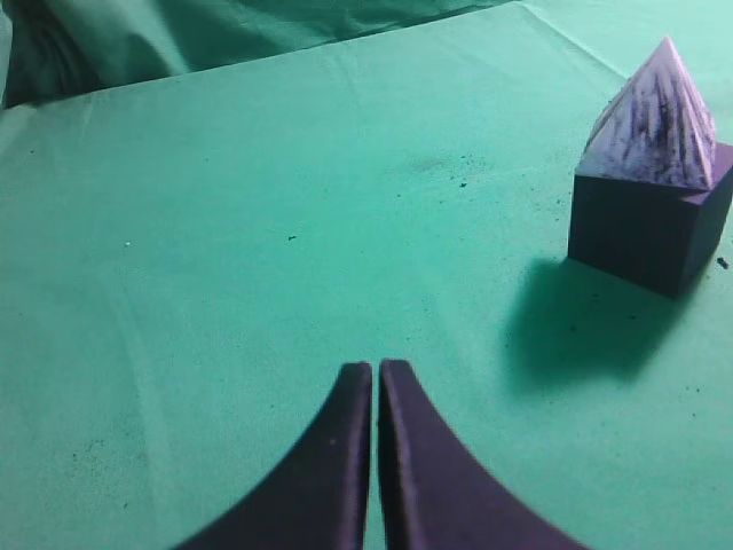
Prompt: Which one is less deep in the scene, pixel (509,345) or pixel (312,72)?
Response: pixel (509,345)

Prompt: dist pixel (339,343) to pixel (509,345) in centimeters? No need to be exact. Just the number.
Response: 9

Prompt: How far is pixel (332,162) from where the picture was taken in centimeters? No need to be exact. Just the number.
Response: 46

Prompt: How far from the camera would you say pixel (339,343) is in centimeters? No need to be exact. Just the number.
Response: 31

